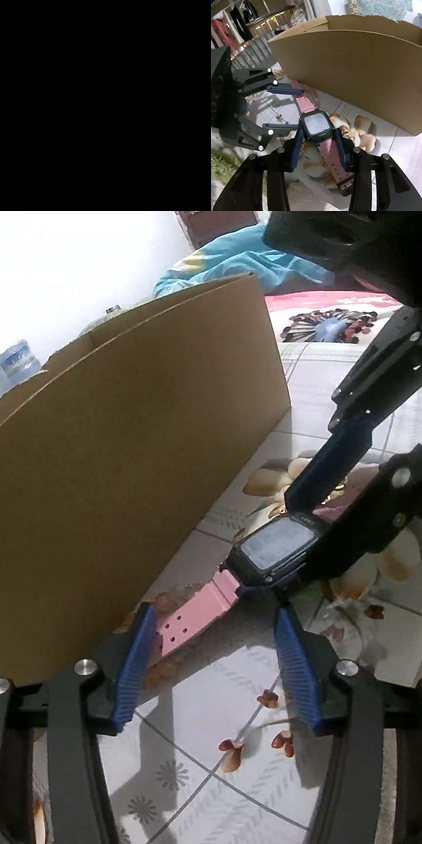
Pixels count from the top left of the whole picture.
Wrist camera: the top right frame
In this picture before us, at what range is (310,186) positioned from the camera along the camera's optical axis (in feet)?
0.302

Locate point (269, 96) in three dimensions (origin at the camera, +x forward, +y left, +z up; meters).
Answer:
(0.213, 0.110, 0.021)

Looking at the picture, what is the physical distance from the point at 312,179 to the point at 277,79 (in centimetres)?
23.8

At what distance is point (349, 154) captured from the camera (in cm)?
7.3

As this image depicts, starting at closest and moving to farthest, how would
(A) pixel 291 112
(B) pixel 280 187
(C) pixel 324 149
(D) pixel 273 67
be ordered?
(B) pixel 280 187 < (C) pixel 324 149 < (A) pixel 291 112 < (D) pixel 273 67

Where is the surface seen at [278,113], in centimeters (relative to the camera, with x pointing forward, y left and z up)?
(17.3, 7.0, -1.5)

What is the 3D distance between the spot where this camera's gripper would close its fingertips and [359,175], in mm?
84

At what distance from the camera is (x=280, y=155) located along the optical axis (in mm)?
70

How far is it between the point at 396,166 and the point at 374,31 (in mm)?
298

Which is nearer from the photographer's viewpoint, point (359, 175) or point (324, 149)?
point (359, 175)

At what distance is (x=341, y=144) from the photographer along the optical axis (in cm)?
8.7

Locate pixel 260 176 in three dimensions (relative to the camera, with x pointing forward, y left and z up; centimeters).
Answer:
(5.0, 4.2, -5.1)

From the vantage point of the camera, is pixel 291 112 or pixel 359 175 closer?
pixel 359 175

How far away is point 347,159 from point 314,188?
0.066 meters

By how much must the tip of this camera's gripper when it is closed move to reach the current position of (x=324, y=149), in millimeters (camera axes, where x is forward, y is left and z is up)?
(-21, -3, -12)

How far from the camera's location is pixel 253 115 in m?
0.196

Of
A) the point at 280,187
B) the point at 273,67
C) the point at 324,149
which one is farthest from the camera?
the point at 273,67

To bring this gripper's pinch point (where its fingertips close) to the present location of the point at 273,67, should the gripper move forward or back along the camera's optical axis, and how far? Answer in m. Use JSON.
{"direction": "forward", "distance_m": 0.179}

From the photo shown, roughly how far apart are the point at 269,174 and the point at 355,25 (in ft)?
1.140

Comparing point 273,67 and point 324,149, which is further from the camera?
point 273,67

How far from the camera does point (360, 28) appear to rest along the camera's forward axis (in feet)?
0.659

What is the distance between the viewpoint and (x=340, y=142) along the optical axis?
9.1 cm

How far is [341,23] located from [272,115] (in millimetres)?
318

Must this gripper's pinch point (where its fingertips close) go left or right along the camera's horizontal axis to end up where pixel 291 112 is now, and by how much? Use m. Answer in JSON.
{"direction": "left", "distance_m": 0.049}

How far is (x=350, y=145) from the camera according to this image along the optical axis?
0.085m

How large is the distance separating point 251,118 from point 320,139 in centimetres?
17.5

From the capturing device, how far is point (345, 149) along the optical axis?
0.080 m
